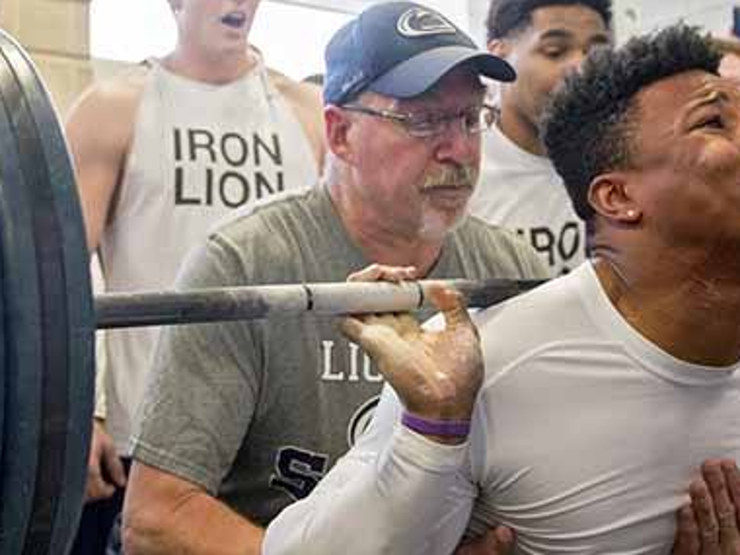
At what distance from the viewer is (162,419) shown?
4.26ft

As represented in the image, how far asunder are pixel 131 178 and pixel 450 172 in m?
0.77

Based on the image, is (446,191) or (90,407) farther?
(446,191)

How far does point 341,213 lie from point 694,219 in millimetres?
447

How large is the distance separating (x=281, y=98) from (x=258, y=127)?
0.11 m

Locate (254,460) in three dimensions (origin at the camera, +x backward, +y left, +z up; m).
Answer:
(-1.37, 0.13, -0.21)

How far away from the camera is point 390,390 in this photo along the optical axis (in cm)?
116

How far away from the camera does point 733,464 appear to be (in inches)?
48.3

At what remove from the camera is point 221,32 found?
86.1 inches

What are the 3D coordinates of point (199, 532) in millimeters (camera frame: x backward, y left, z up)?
(-1249, 176, -264)

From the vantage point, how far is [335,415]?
1.38 m

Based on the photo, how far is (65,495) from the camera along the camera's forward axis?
0.87m

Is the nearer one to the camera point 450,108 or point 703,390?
point 703,390

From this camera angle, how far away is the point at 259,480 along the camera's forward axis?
1.36m

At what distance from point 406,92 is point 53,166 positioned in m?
0.66

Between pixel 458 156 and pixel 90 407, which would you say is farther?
pixel 458 156

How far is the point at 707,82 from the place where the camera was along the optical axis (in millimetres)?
1308

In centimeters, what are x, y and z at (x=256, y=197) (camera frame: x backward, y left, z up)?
(-212, 20, 14)

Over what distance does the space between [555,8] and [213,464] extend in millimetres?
1028

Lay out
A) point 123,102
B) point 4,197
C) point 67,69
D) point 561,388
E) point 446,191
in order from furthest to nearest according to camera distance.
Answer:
point 67,69, point 123,102, point 446,191, point 561,388, point 4,197

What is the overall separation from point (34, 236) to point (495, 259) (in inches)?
33.0

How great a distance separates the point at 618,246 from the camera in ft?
4.14

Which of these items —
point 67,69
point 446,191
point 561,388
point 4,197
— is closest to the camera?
point 4,197
